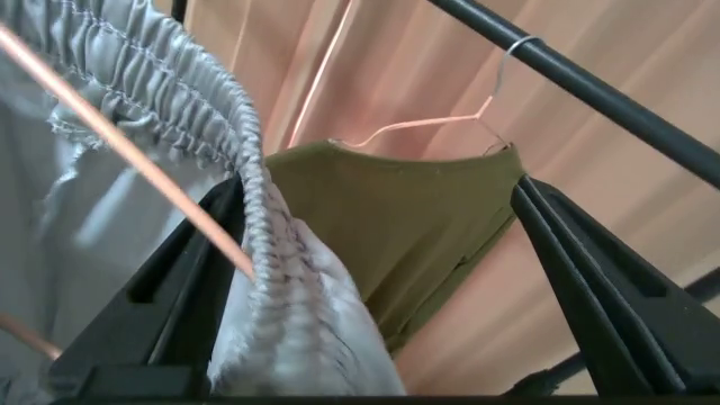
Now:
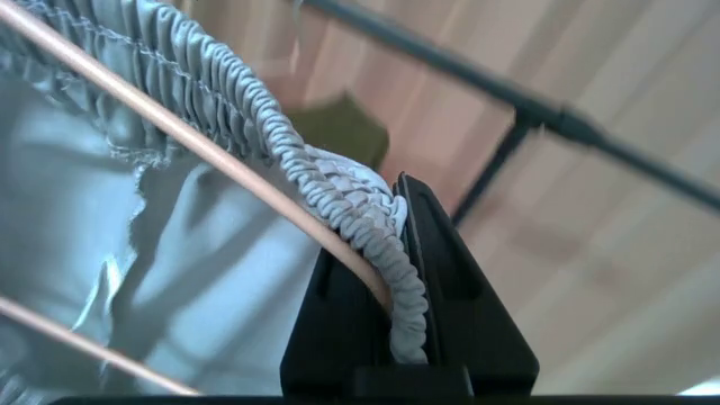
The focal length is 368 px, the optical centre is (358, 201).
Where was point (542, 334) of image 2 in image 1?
out of view
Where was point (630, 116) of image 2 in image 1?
out of view
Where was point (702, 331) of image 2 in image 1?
out of view
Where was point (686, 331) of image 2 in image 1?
out of view
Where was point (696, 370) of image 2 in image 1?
out of view
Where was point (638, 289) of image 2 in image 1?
out of view
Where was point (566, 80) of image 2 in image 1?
out of view
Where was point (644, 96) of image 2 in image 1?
out of view
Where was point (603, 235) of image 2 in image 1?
out of view
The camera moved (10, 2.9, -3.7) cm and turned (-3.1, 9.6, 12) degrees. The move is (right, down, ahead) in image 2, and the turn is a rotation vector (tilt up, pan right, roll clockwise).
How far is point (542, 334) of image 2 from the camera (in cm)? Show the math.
Match in image 1: out of view, so can't triangulate
Estimated depth ≈ 90.7 cm
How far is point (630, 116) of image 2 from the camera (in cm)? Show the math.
Match in image 1: out of view, so can't triangulate
Estimated depth ≈ 57.0 cm
